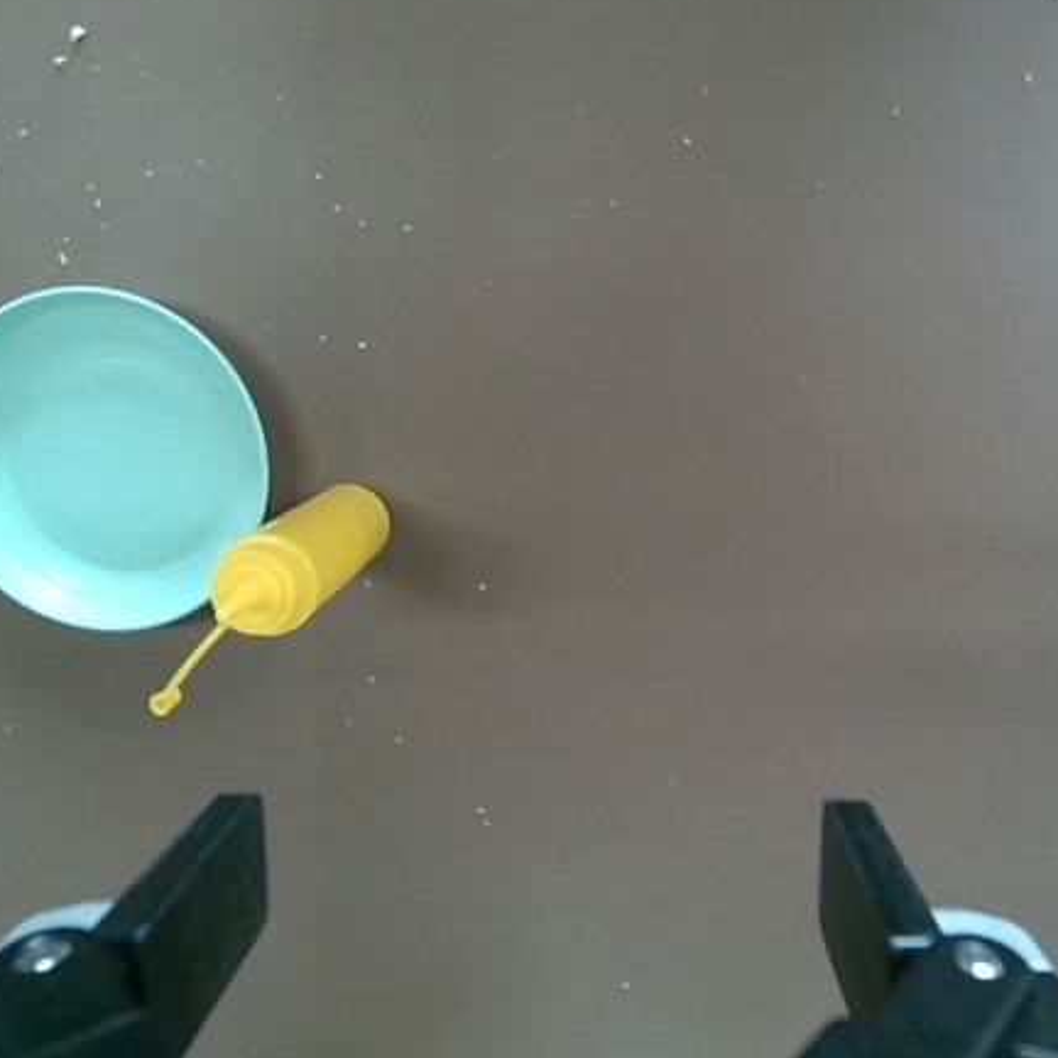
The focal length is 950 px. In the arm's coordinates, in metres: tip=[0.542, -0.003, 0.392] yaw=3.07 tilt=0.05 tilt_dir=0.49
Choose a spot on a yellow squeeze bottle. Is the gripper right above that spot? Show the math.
Yellow squeeze bottle: at (285, 569)
Where the gripper would land: (622, 481)
Gap right in the image ≈ -0.142 m
Gap up in the image ≈ -0.014 m
Image right, in the arm's axes = (cos(yaw), sin(yaw)) = (cos(3.07), sin(3.07)) = (-0.997, 0.072)
Image up, in the arm's axes = (-sin(yaw), cos(yaw)) = (-0.072, -0.997)
Move = gap right × image right + gap up × image up = -0.142 × (-0.997, 0.072) + (-0.014) × (-0.072, -0.997) = (0.143, 0.004) m
Goal = tip + move = (0.542, -0.003) + (0.143, 0.004) = (0.685, 0.001) m
Distance to move = √(0.143² + 0.004²) = 0.143 m
Lined up (within 0.02 m)? 0.143 ≥ 0.02, so no
